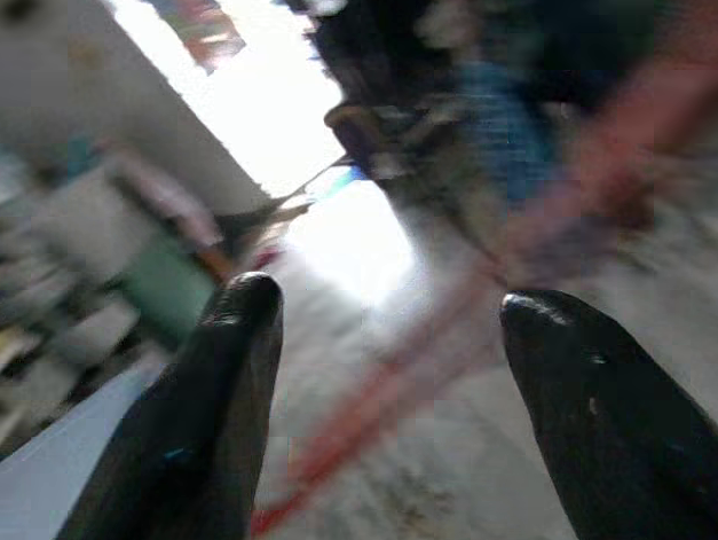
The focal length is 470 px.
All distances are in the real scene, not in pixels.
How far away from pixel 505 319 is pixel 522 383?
1.4 cm

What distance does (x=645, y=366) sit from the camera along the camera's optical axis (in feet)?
0.224

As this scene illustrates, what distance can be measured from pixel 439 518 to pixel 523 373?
96.0 centimetres

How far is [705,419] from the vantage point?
6.1 centimetres

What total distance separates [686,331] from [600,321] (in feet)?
3.310

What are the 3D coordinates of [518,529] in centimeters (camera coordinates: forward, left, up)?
(82.7, -29.0, -47.0)

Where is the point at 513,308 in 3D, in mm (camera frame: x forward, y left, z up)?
(94, -32, -8)

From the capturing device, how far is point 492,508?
2.866ft

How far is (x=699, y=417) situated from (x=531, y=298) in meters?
0.034

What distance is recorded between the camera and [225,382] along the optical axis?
6.4cm

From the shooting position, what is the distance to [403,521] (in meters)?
0.955

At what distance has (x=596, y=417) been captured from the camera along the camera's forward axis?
0.066 meters

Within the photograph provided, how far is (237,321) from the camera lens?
3.09 inches

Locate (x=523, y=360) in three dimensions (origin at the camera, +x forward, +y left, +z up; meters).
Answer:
(0.092, -0.033, -0.018)

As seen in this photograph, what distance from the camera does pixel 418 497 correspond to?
3.196 feet

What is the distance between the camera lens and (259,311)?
85mm
